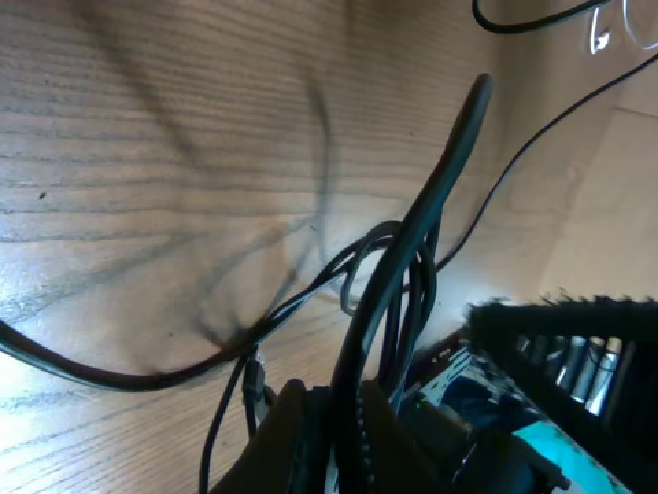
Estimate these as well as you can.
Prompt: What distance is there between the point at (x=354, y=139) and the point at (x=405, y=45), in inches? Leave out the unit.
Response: 2.4

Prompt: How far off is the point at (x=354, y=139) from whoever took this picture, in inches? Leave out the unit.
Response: 10.0

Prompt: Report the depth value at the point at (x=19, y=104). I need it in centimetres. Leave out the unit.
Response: 12.9

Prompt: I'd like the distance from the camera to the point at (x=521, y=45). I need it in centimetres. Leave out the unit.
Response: 37.4

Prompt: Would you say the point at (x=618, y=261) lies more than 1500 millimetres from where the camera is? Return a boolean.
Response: false

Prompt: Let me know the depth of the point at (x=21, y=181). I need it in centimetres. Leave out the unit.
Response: 13.8

